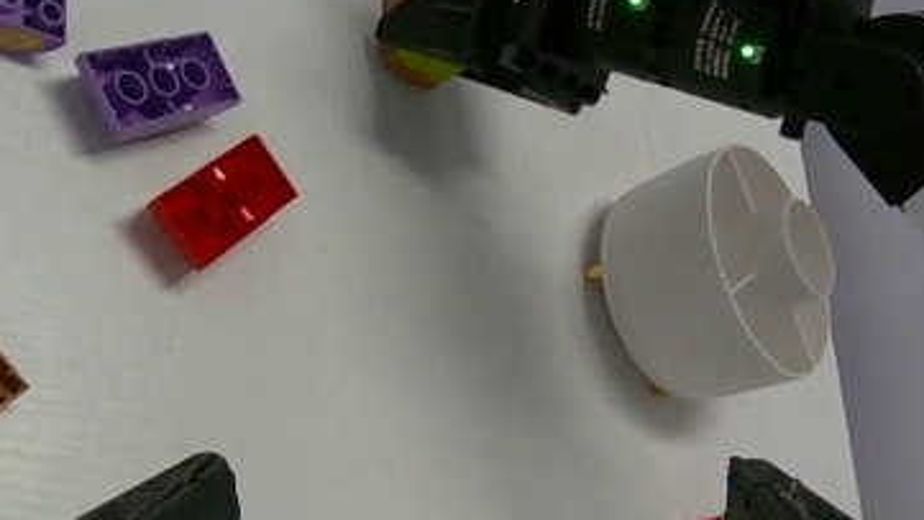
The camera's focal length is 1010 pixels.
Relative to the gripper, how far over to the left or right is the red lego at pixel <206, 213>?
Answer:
Close to 11.7 cm to the left.
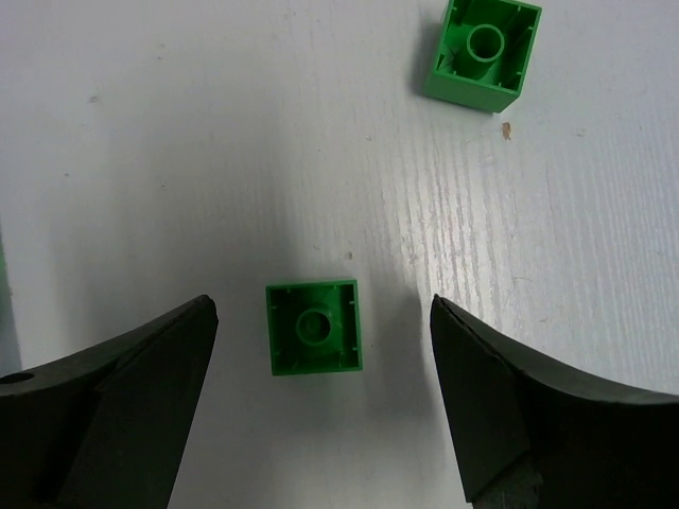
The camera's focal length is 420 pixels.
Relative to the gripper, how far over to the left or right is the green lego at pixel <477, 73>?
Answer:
Close to 5.5 cm to the right.
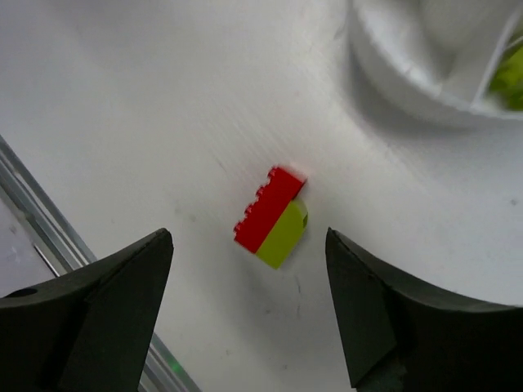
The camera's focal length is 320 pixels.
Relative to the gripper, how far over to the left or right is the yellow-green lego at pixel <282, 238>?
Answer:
Close to 2.0 cm to the right.
